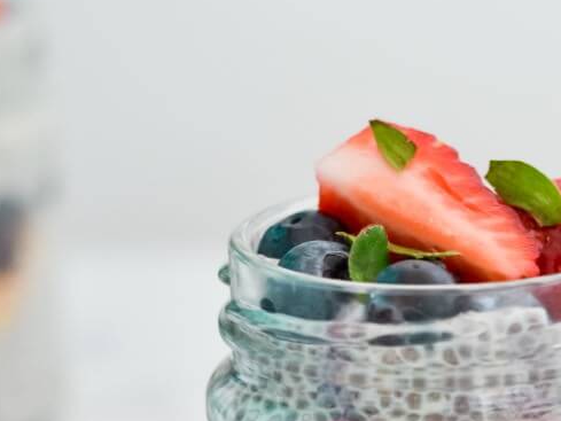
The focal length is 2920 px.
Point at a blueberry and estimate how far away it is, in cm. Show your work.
Pixel: (411, 306)
Opposite edges: (366, 309), (456, 304)
Size in pixels = sqrt((456 - 366)^2 + (309 - 304)^2) = 90 px
Physical size: about 1.4 cm
Distance = focal length * physical size / size in pixels = 2920 * 1.4 / 90 = 45.4 cm
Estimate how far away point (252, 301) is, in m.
0.464
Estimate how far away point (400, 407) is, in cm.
45.2
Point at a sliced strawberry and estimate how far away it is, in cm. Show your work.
Pixel: (427, 205)
Opposite edges: (324, 158), (535, 256)
Size in pixels = sqrt((535 - 324)^2 + (256 - 158)^2) = 233 px
Physical size: about 3.7 cm
Distance = focal length * physical size / size in pixels = 2920 * 3.7 / 233 = 46.4 cm
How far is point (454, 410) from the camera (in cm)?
45.2
